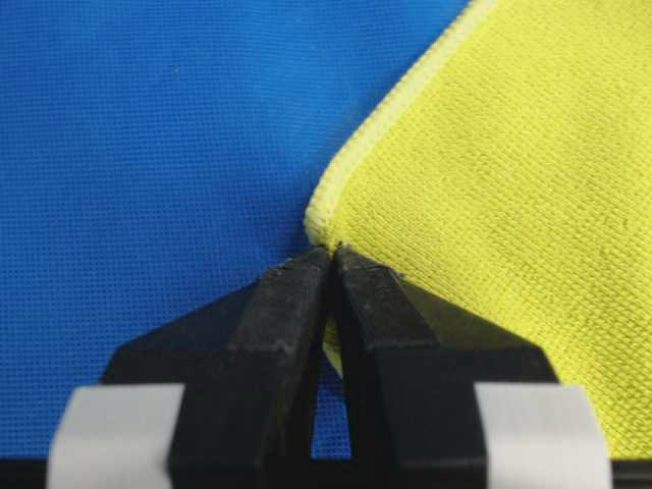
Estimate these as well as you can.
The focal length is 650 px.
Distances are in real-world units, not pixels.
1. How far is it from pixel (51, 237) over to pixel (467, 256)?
11.0 cm.
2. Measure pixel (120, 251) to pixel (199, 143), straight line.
3.6 cm.
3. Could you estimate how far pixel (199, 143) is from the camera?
17.6 cm.
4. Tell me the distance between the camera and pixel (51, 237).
16.8 cm.
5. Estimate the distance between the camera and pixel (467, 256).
17.7 cm.
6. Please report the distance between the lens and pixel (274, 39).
18.6 cm.
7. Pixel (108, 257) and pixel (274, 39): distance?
7.7 cm.
